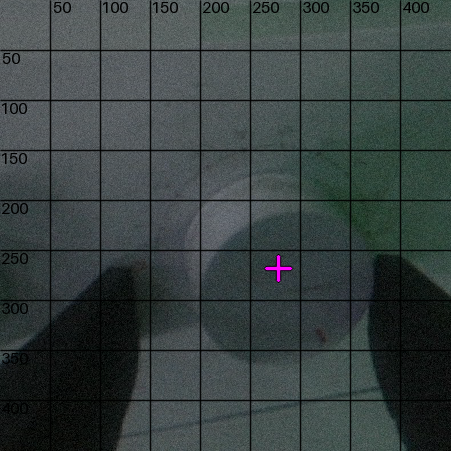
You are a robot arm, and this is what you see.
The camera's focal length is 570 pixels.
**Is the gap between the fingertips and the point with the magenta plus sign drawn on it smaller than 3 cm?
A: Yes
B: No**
A

